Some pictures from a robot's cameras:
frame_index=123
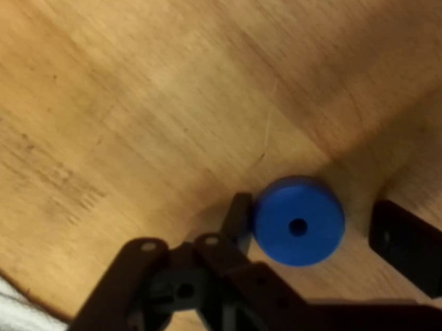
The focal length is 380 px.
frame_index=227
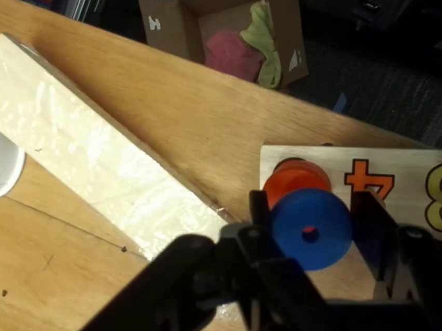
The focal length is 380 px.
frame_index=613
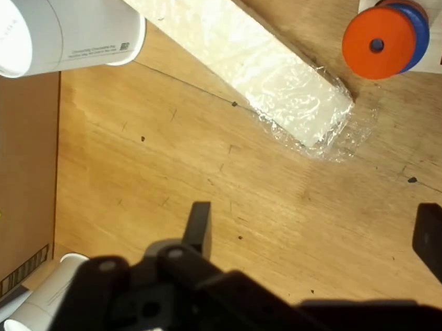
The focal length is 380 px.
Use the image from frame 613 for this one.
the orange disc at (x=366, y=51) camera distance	7.9 inches
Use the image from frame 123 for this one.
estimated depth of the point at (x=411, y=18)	5.3 inches
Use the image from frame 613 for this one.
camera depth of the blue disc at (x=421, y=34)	7.8 inches
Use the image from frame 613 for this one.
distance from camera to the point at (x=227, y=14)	10.7 inches
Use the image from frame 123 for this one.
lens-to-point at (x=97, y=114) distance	6.2 inches
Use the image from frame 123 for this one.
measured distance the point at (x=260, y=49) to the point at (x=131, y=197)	3.3 inches
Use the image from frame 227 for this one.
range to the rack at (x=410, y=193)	8.6 inches
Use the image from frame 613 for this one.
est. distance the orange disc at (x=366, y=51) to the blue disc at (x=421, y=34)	1.2 inches
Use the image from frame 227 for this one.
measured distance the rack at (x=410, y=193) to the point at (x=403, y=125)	35.1 inches
